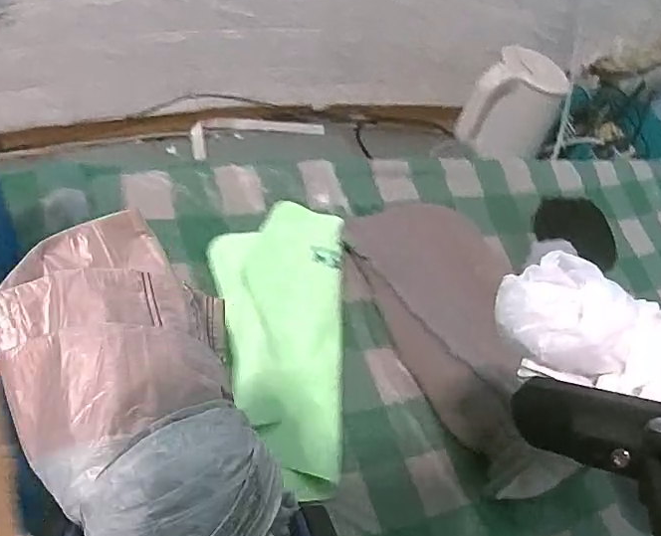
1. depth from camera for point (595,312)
approx. 150 mm
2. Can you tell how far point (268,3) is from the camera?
approx. 863 mm
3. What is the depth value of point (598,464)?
approx. 130 mm
